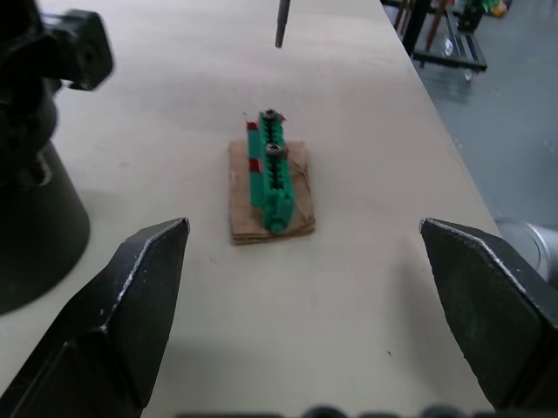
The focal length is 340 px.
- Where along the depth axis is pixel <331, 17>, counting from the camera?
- approx. 26.0 cm
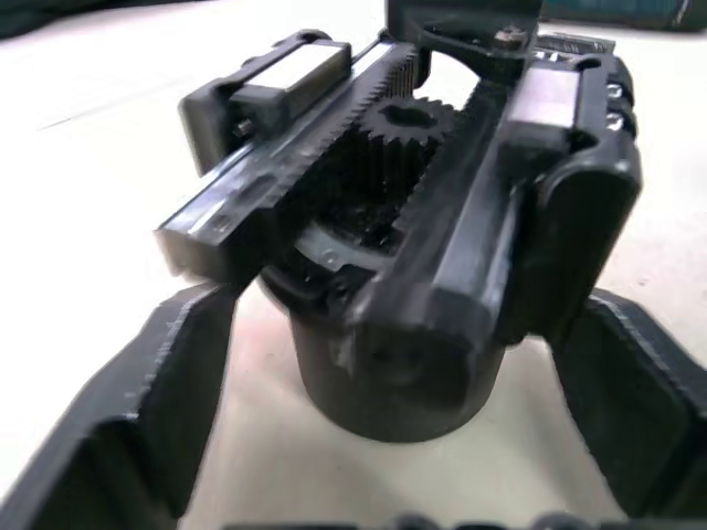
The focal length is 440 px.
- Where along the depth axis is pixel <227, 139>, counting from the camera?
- approx. 8.0 cm
